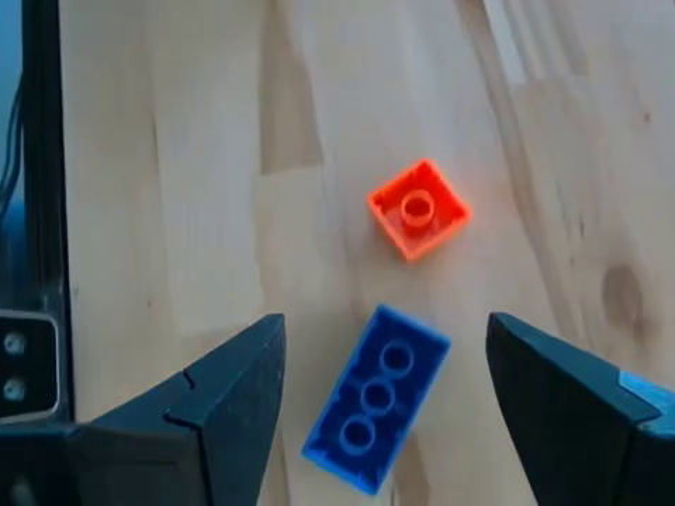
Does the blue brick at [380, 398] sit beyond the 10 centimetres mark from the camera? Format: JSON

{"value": true}

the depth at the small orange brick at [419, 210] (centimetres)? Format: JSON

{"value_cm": 18.9}

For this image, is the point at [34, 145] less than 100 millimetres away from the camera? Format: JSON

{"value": false}

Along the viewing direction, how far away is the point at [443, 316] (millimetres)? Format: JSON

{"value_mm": 195}

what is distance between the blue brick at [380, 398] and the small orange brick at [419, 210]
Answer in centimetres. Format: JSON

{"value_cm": 7.8}

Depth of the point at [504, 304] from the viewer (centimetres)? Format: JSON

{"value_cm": 19.3}

